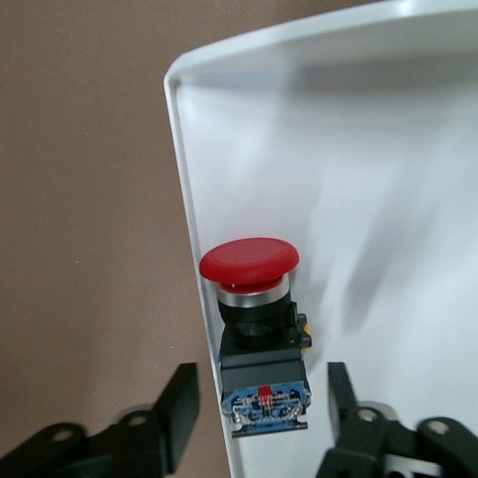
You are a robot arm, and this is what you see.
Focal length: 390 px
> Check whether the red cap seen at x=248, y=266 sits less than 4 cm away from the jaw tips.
Nope
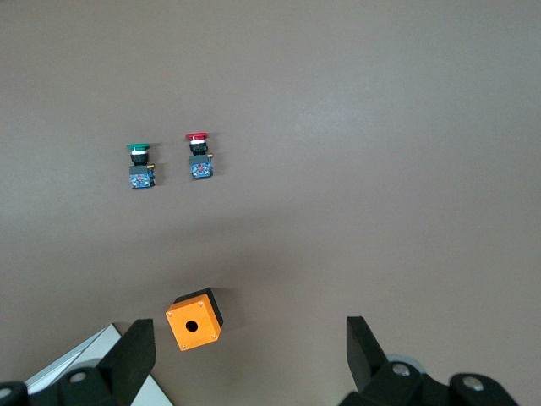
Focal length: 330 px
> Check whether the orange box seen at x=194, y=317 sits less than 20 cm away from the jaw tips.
Nope
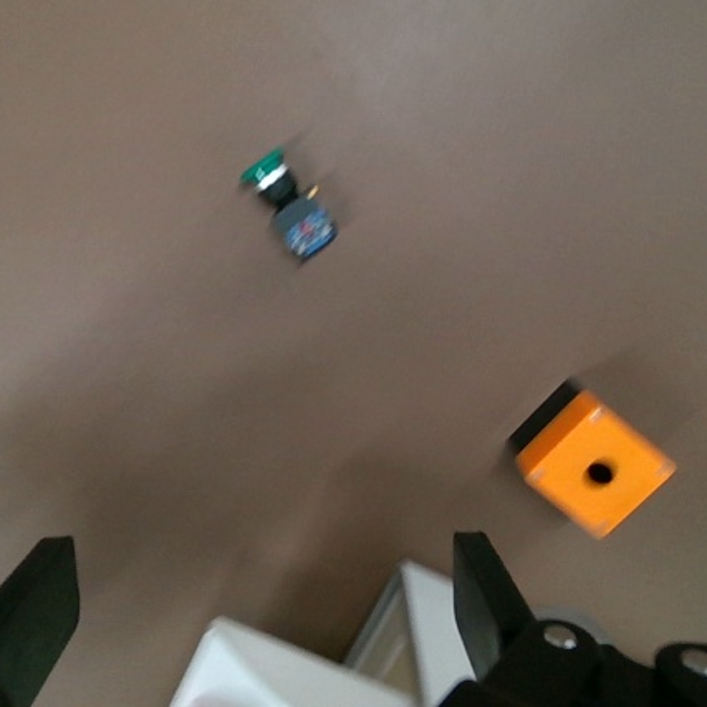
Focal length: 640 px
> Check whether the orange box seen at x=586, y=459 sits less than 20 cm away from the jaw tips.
Nope
